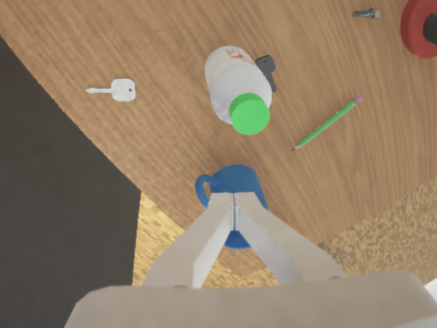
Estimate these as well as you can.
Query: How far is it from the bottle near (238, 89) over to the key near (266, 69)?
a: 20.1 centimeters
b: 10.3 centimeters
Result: b: 10.3 centimeters
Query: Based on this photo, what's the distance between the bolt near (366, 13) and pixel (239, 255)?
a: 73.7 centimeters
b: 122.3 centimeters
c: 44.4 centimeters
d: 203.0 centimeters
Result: c: 44.4 centimeters
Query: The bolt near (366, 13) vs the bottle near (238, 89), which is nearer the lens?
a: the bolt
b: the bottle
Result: b: the bottle
